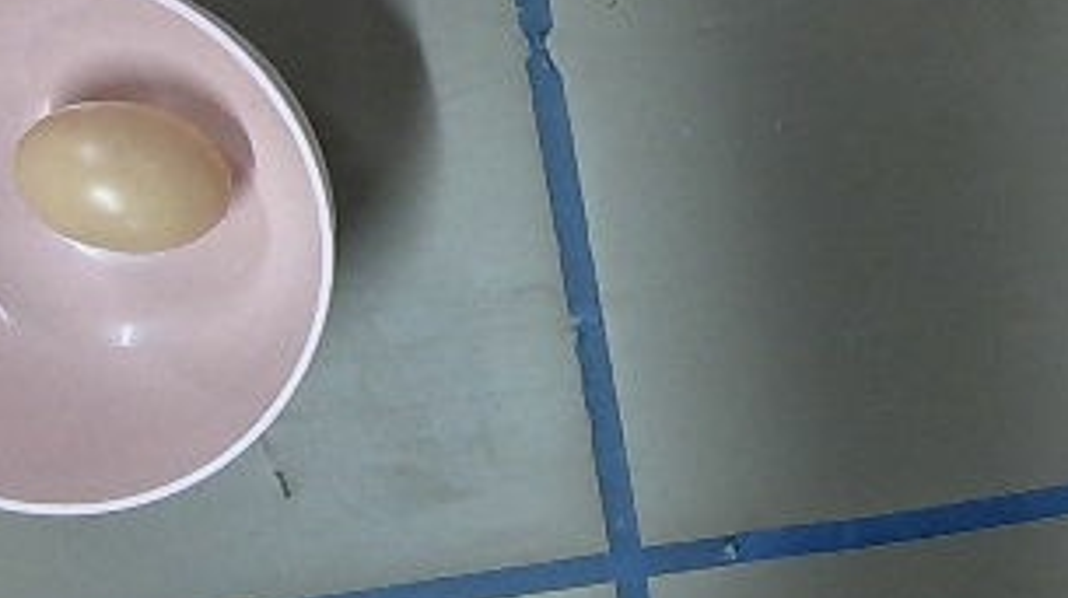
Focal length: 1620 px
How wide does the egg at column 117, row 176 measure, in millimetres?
42 millimetres
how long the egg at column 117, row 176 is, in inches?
2.3 inches
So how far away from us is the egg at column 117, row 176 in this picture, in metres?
0.452 metres
